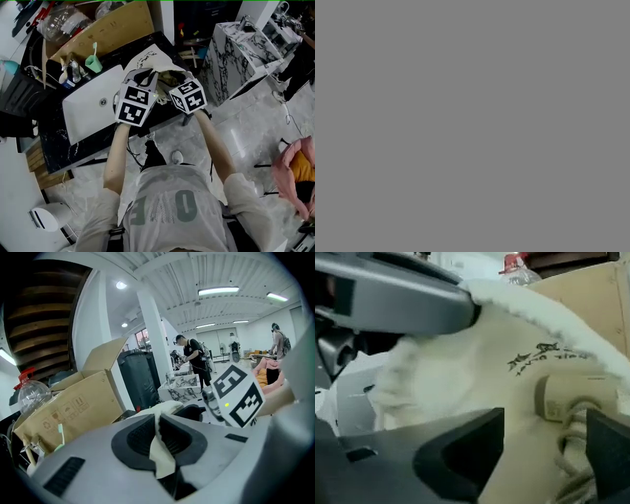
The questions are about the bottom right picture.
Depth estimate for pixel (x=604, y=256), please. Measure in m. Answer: About 1.060 m
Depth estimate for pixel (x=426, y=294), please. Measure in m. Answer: About 0.072 m
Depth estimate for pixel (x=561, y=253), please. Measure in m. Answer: About 1.430 m
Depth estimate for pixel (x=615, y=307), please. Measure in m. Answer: About 0.224 m
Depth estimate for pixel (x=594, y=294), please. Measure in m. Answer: About 0.243 m
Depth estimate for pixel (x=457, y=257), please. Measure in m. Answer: About 2.541 m
